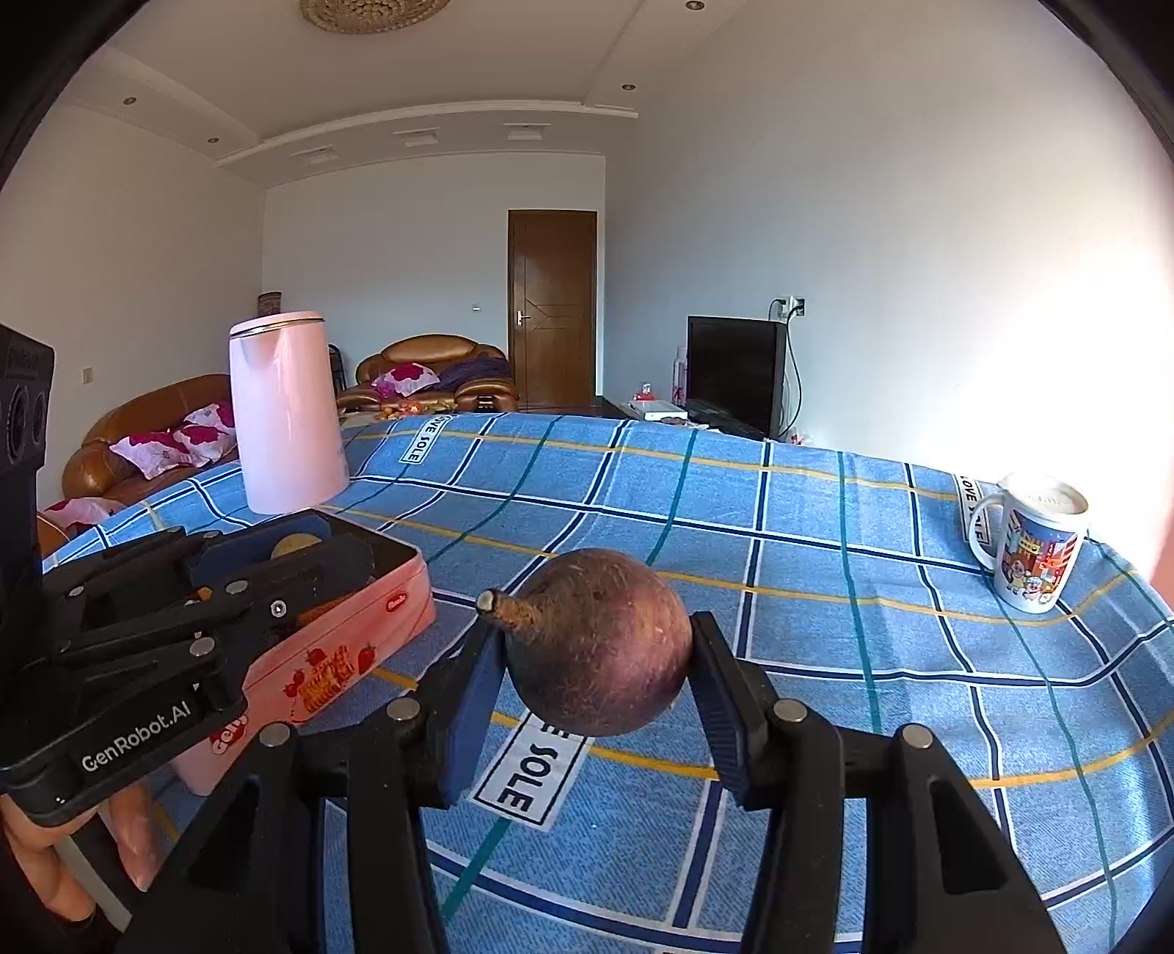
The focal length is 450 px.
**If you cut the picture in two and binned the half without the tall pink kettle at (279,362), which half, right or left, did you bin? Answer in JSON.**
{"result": "right"}

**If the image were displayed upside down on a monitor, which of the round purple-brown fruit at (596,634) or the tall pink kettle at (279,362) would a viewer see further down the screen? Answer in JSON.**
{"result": "the tall pink kettle"}

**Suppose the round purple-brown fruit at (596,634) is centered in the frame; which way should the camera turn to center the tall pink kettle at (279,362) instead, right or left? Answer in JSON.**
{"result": "left"}

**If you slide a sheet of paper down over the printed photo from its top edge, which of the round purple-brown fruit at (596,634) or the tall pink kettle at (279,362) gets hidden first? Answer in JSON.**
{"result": "the tall pink kettle"}

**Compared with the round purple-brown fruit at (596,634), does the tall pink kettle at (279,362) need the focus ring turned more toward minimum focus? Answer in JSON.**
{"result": "no"}

